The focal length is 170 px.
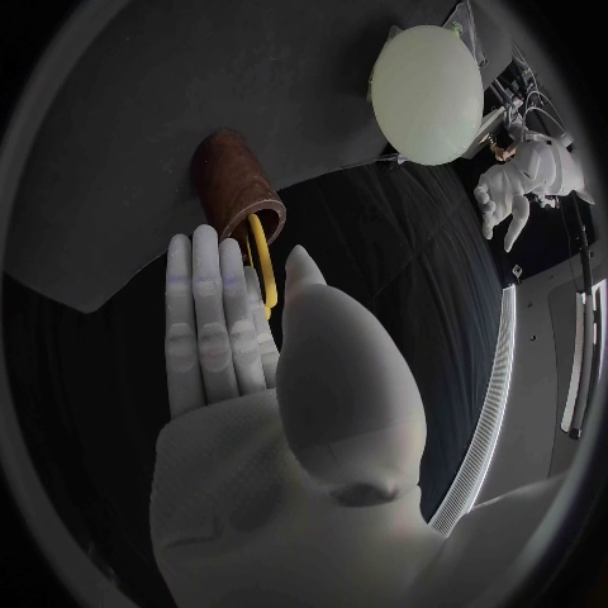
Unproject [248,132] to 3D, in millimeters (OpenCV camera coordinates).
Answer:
(-65, -177, 172)

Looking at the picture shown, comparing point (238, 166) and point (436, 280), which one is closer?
point (238, 166)

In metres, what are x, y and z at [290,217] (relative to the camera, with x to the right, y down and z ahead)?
(-0.034, -0.271, 0.638)

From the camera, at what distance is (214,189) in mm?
145

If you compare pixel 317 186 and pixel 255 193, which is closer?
pixel 255 193

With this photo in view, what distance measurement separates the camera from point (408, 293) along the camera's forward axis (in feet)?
2.52

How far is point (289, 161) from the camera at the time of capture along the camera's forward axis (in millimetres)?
254

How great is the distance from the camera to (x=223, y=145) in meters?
0.15

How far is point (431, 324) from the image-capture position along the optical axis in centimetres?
79.1

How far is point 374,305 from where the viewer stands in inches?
27.38

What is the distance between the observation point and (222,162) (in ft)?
0.47

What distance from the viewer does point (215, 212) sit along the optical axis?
0.14 m

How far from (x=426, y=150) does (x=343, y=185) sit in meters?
0.68

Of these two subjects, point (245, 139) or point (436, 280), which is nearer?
point (245, 139)

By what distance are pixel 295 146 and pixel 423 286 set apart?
36.47 inches

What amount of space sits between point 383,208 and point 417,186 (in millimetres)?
542

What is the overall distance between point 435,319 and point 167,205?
117.3 cm
